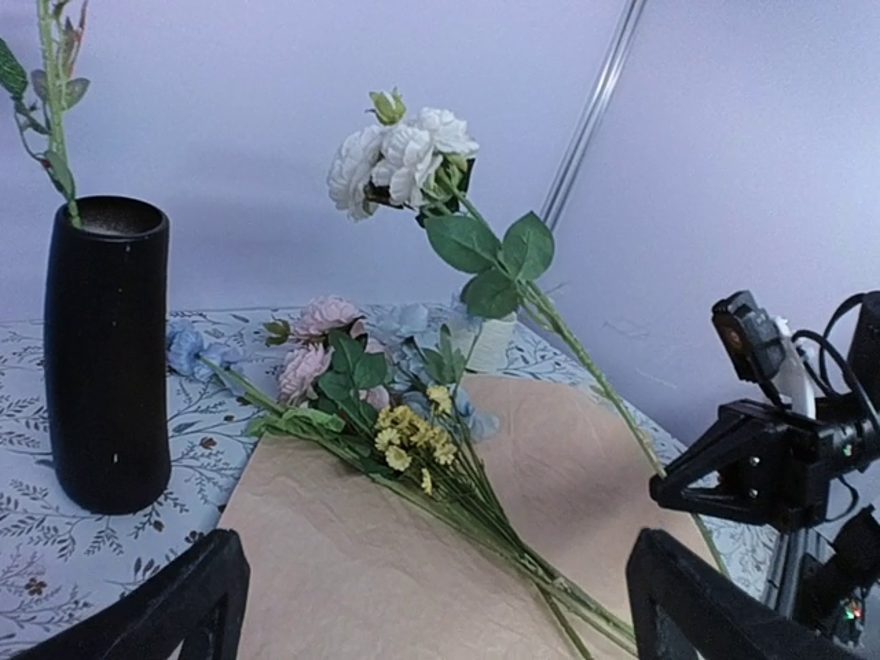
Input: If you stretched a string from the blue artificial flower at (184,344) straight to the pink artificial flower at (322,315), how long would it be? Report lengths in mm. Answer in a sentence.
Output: The vector from the blue artificial flower at (184,344) to the pink artificial flower at (322,315) has a length of 141 mm.
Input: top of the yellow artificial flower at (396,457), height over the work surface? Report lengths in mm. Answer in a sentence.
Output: The top of the yellow artificial flower at (396,457) is 43 mm above the work surface.
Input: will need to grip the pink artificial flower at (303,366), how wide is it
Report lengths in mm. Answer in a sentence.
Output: The pink artificial flower at (303,366) measures 32 mm across.
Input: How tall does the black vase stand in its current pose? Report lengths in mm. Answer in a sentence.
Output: As it sits, the black vase is 210 mm tall.
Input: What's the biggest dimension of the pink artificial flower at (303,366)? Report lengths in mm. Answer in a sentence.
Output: The span of the pink artificial flower at (303,366) along its longest direction is 63 mm.
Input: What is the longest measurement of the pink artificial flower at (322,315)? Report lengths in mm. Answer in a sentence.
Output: The longest visible dimension of the pink artificial flower at (322,315) is 65 mm.
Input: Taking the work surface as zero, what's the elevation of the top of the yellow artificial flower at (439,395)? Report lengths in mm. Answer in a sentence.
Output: Measured up from the work surface, the highest point of the yellow artificial flower at (439,395) is at 86 mm.
